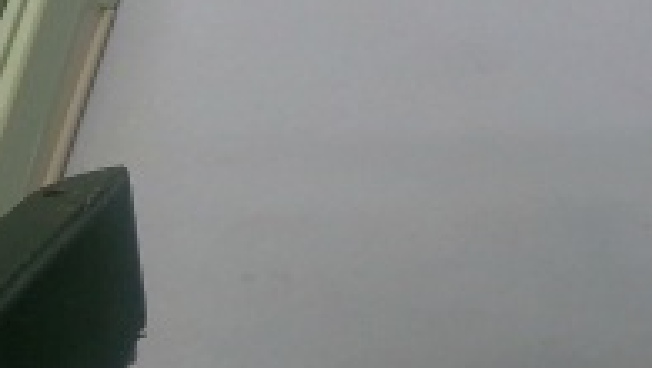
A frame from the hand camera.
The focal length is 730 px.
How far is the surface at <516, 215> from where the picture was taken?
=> approx. 15.8 centimetres
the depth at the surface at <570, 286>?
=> approx. 14.6 centimetres
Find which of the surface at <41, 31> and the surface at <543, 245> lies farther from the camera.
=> the surface at <41, 31>
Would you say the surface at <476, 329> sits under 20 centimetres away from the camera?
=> yes
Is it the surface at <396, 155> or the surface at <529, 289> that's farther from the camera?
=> the surface at <396, 155>
